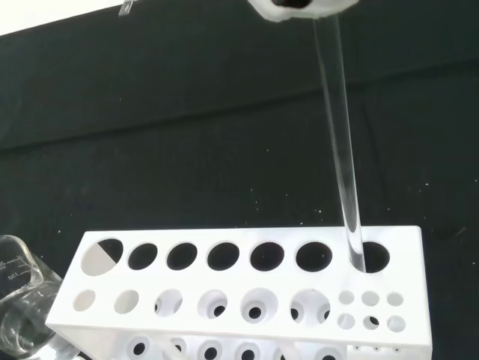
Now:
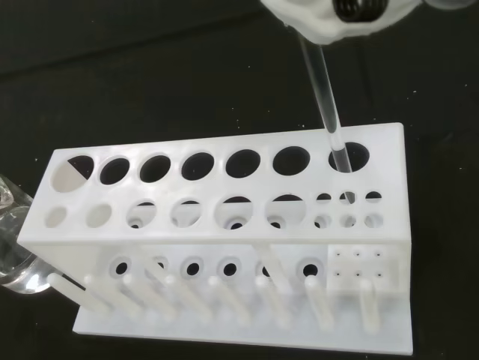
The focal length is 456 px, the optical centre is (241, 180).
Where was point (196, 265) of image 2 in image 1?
[214, 349]
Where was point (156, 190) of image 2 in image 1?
[182, 278]
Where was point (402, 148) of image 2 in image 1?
[421, 251]
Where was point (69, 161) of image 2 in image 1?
[99, 244]
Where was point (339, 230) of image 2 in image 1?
[363, 332]
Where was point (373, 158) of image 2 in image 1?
[393, 260]
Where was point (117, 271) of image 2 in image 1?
[135, 352]
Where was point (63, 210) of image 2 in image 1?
[92, 294]
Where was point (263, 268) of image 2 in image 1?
[282, 356]
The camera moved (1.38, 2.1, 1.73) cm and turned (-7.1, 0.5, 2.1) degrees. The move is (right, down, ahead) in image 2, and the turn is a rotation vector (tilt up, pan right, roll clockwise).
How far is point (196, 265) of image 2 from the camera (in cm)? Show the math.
Match in image 1: (214, 349)
Lens distortion: small
With the camera's turn undone = (214, 349) rotated by (7.1, -0.5, -2.1) degrees = (216, 288)
Shift in y = 288 - 265 = 23 px
Pixels from centre = 288 - 180 = 108 px
Depth = (focal length * move down - pixels from centre * move ahead) / shift = (456 * 2.1 - 108 * 1.73) / 23 = (957.6 - 186.84) / 23 = 770.76 / 23 = 33.5 cm
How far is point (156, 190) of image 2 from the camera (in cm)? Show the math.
Match in image 1: (182, 278)
Lens distortion: small
With the camera's turn undone = (182, 278) rotated by (7.1, -0.5, -2.1) degrees = (182, 222)
Shift in y = 222 - 190 = 32 px
Pixels from centre = 222 - 180 = 42 px
Depth = (focal length * move down - pixels from centre * move ahead) / shift = (456 * 2.1 - 42 * 1.73) / 32 = (957.6 - 72.66) / 32 = 884.94 / 32 = 27.7 cm
